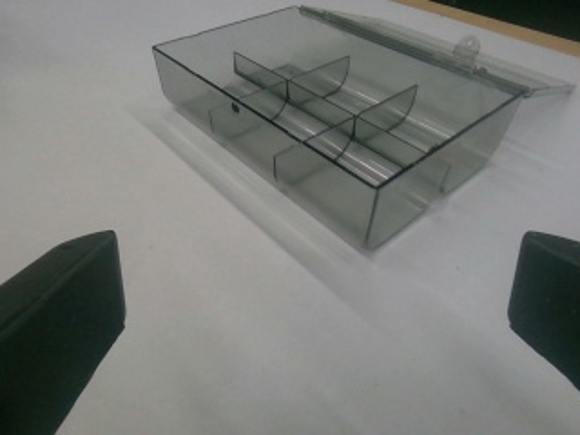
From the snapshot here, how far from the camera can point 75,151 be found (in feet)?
0.784

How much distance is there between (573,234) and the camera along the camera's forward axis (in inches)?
8.01

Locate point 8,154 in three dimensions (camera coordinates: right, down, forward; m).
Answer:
(-0.175, -0.039, 0.234)

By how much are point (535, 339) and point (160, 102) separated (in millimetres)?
272

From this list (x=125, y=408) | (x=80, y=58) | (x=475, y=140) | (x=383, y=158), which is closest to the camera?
(x=125, y=408)

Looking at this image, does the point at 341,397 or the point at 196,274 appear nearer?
the point at 341,397

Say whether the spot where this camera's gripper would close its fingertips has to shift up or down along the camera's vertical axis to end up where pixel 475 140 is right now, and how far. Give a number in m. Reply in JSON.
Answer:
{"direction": "up", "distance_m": 0.045}

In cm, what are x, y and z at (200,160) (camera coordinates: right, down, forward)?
(-5.5, -3.5, 23.7)

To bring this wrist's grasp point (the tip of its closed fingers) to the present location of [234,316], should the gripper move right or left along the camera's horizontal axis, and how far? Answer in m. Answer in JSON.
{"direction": "left", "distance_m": 0.026}

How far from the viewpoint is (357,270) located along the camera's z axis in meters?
0.182

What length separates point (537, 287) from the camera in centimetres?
8.3

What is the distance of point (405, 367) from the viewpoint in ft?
0.494

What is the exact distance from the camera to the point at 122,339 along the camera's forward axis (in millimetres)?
152

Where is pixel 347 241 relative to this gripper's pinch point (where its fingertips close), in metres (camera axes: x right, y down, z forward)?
(0.024, 0.005, 0.081)

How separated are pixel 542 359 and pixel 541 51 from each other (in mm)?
318

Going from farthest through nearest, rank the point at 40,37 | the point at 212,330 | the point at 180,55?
the point at 40,37 → the point at 180,55 → the point at 212,330

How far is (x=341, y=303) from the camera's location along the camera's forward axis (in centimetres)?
16.9

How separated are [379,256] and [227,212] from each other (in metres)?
0.080

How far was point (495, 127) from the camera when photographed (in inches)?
8.23

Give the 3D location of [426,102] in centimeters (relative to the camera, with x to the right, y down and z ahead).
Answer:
(8.8, -7.5, 25.9)

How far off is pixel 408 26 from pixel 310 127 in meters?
0.227

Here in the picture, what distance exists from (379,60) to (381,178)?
0.097m

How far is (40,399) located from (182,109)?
22.8 cm

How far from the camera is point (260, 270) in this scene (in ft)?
0.590

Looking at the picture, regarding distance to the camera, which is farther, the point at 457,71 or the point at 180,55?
the point at 180,55

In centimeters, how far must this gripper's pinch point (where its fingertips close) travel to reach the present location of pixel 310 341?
6.1

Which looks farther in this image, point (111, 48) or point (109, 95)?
point (111, 48)
